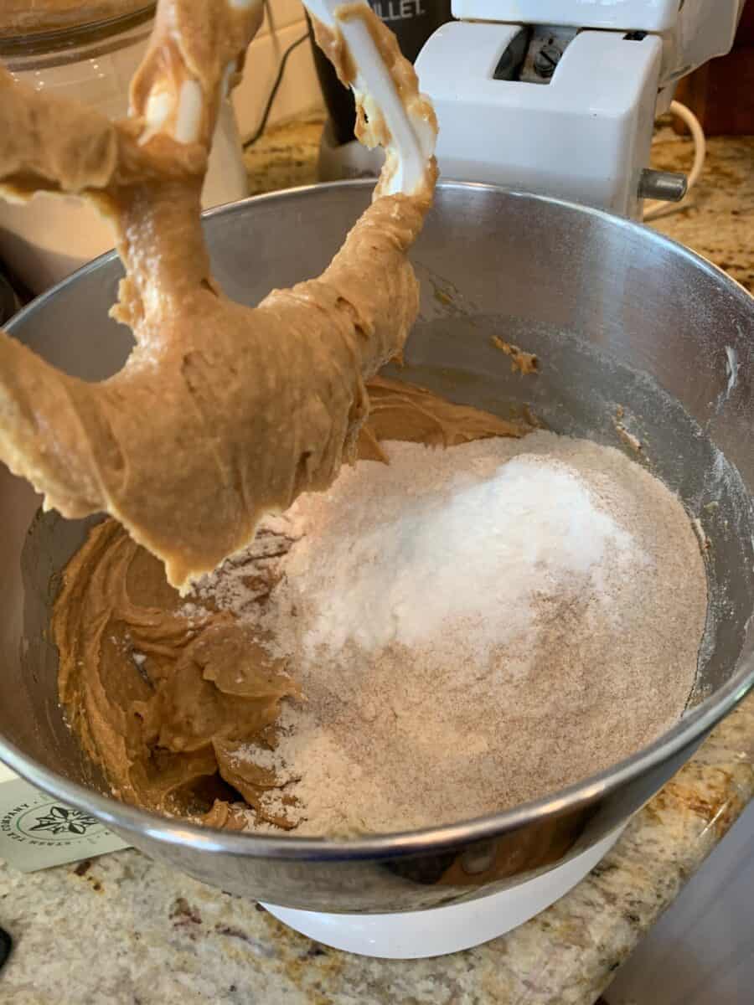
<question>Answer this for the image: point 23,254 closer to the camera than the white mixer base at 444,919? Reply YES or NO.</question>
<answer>NO</answer>
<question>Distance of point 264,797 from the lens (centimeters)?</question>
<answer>around 42.6 cm</answer>
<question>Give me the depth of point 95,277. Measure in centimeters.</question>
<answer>around 47.8 cm</answer>
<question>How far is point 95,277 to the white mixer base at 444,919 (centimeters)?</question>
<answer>around 26.6 cm</answer>
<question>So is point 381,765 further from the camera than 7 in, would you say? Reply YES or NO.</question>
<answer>YES</answer>
